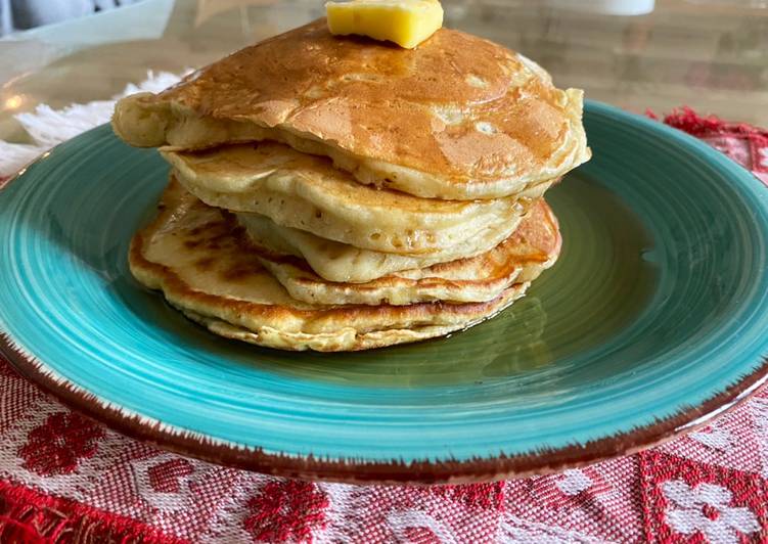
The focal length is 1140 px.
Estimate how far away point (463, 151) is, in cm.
32.0
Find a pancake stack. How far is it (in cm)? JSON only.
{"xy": [354, 187], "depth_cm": 31.3}
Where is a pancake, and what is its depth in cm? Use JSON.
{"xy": [378, 109], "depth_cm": 32.5}
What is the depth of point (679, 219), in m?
0.387
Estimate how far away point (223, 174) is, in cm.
32.4
